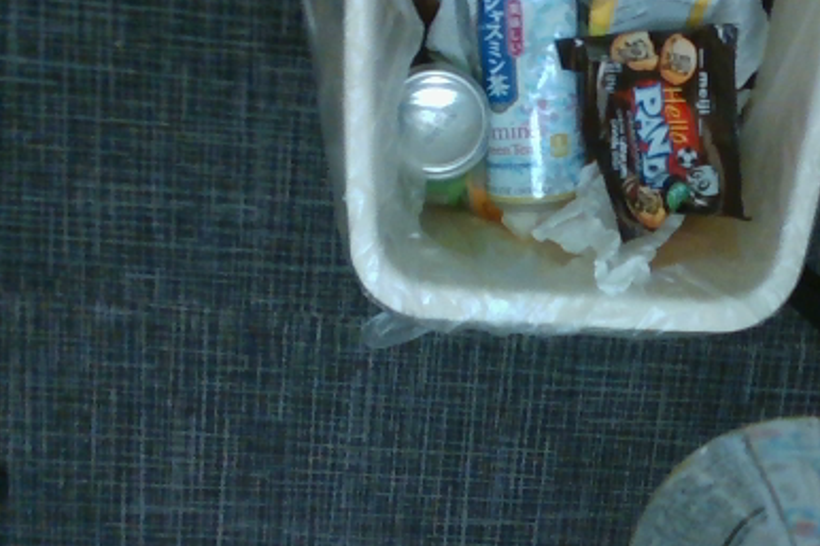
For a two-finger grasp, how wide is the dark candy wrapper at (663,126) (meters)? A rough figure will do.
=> 0.08 meters
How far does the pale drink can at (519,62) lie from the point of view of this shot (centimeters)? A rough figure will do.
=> 62 centimeters
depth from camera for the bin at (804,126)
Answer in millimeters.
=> 591 millimeters
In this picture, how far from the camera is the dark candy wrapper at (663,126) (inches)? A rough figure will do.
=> 25 inches
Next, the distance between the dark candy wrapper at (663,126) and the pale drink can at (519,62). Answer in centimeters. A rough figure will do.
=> 8 centimeters
